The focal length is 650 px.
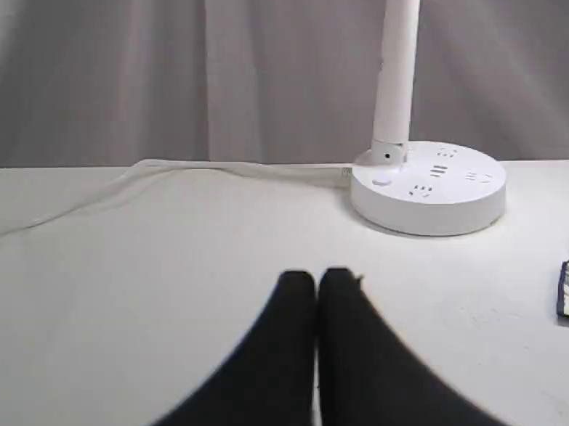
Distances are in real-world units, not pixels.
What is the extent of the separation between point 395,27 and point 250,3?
2.391 ft

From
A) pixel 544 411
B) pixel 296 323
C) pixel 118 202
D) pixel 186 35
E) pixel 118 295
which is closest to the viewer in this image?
pixel 296 323

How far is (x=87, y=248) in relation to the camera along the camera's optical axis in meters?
0.57

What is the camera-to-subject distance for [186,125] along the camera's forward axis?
1370mm

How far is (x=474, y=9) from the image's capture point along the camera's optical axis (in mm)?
1367

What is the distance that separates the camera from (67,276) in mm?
534

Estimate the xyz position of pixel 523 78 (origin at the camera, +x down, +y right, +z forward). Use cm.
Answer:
(-29.9, 53.3, 143.0)

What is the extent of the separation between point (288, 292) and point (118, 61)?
1.33 meters

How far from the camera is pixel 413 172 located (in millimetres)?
603

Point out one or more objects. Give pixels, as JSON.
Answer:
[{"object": "white cord", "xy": [150, 164]}]

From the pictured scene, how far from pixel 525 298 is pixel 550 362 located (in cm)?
6.7

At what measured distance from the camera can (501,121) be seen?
146.4cm

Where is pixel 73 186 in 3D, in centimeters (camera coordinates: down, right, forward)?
(-2.8, -21.5, 67.8)

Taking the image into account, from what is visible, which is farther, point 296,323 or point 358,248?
point 358,248

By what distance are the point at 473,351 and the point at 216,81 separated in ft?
3.19

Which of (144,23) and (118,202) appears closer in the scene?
(118,202)

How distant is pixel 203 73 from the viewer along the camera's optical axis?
1.31 metres

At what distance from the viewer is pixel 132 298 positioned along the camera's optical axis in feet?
1.65
